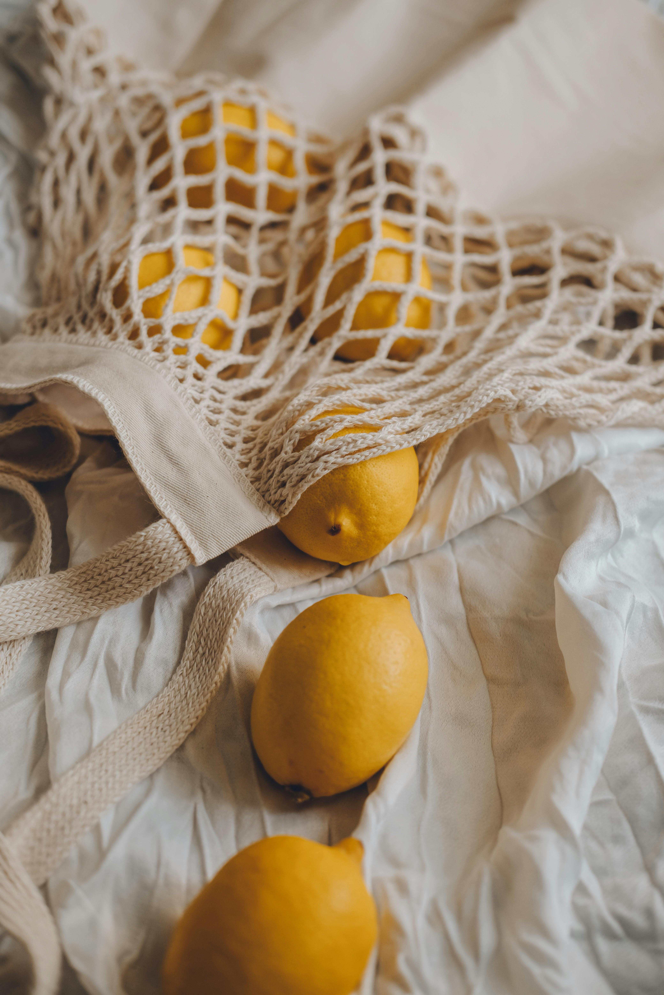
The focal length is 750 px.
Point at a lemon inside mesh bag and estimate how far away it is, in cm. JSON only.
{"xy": [234, 157], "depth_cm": 39.1}
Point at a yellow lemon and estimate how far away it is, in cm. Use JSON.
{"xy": [338, 691], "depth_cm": 24.4}
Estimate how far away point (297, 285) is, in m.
0.387
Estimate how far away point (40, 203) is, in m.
0.405
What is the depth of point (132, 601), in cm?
29.4
